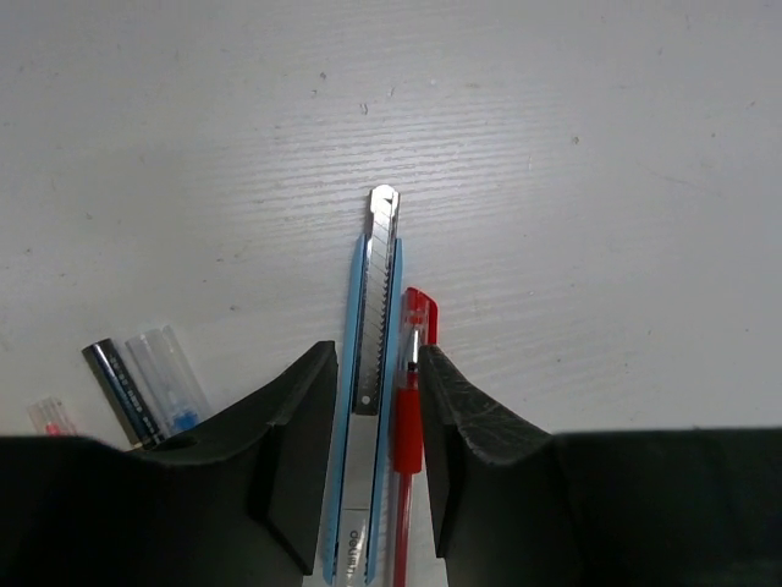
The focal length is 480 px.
(1) Is the gripper pointing at the red pen at (419, 327) tightly enough, meaning within 1cm?
a. Yes
b. No
Solution: b
(2) Report the distance the red pen at (419, 327) lies ahead of the fingertips along the gripper's heading. I need it in cm.
Solution: 2.0cm
